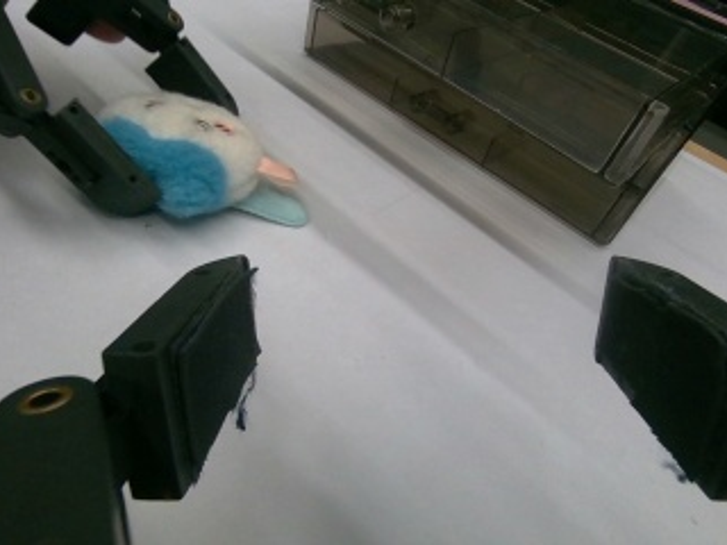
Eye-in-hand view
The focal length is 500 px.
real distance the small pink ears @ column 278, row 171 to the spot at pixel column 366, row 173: 6.0cm
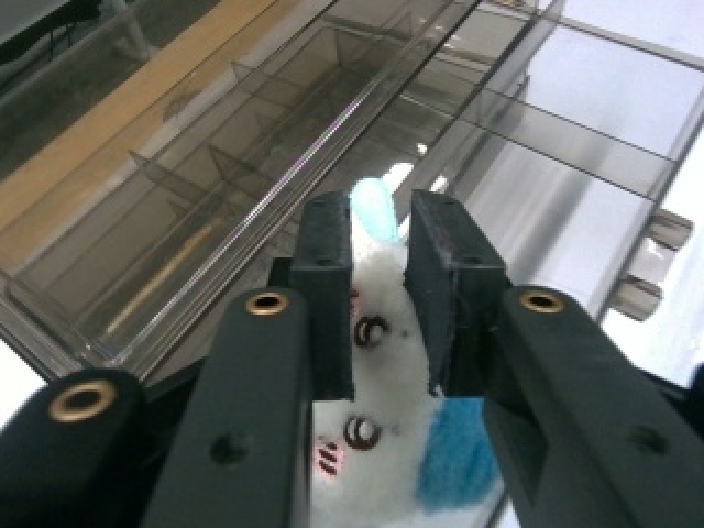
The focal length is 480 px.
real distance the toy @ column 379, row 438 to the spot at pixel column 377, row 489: 1.0cm
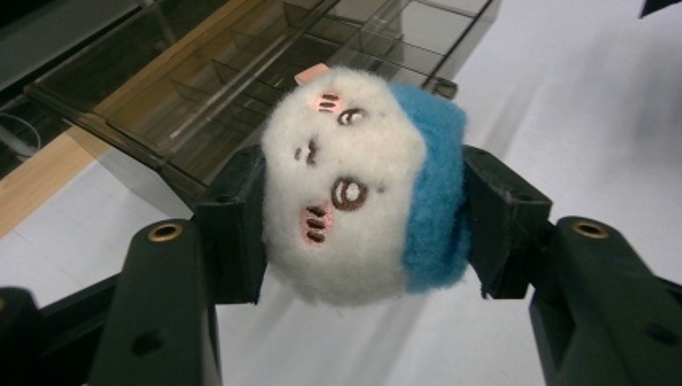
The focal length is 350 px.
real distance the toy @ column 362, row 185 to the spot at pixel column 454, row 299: 15.9cm
